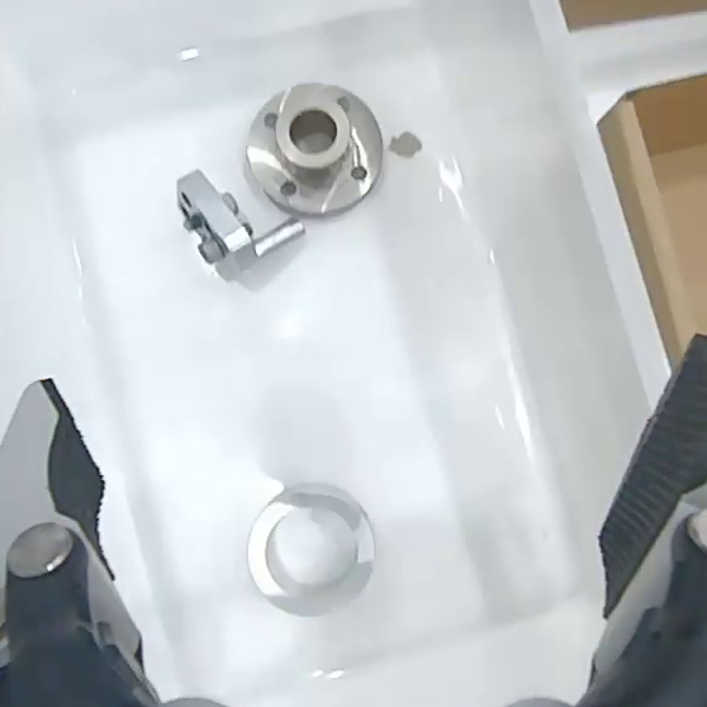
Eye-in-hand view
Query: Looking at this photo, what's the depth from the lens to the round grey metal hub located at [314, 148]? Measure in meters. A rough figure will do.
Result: The depth is 0.25 meters.
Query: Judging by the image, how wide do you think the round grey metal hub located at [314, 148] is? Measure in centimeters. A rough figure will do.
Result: I'd say 6 centimeters.
